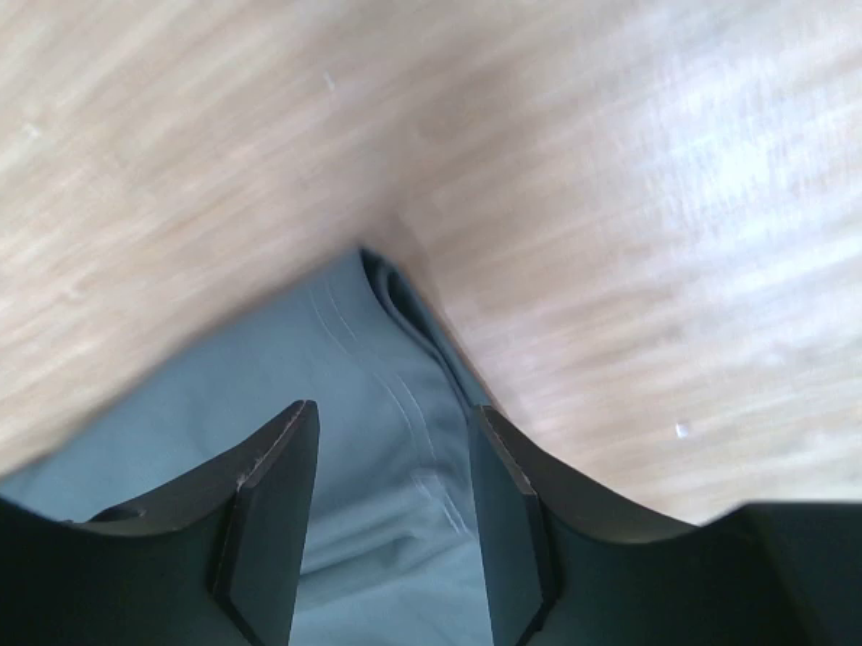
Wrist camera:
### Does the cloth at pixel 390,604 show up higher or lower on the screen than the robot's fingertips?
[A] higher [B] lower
[B] lower

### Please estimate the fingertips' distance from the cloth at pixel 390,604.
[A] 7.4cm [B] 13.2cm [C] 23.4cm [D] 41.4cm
[B] 13.2cm

